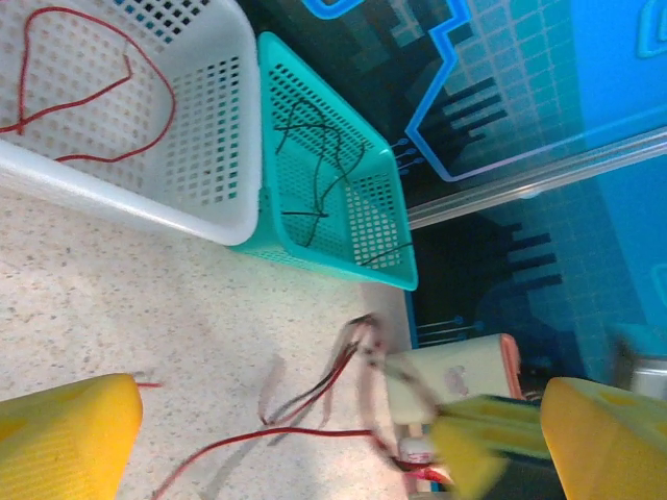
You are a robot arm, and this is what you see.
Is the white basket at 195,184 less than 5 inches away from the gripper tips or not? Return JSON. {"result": false}
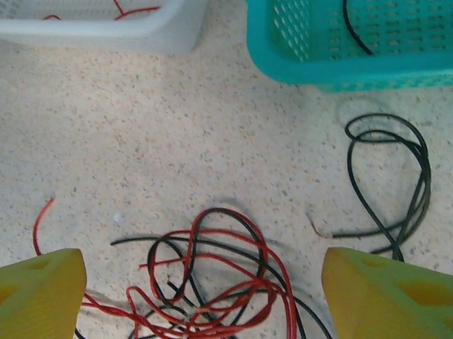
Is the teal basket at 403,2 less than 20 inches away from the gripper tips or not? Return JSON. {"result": true}
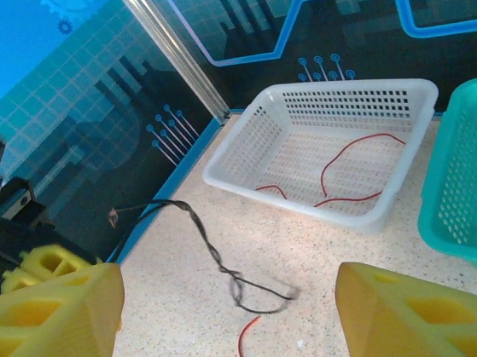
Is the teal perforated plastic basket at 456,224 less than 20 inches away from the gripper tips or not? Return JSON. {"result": true}
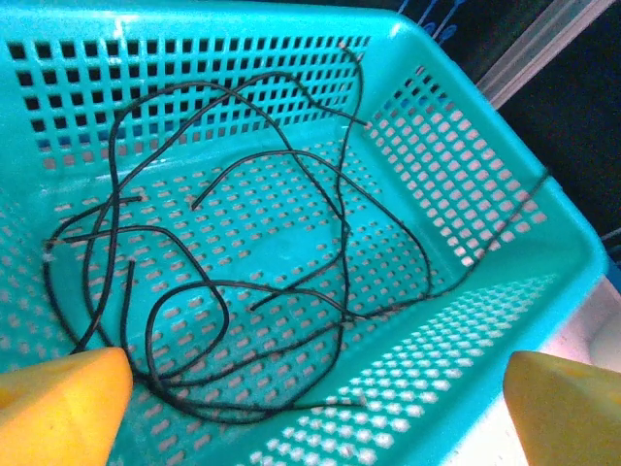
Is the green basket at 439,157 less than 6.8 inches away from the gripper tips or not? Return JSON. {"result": false}
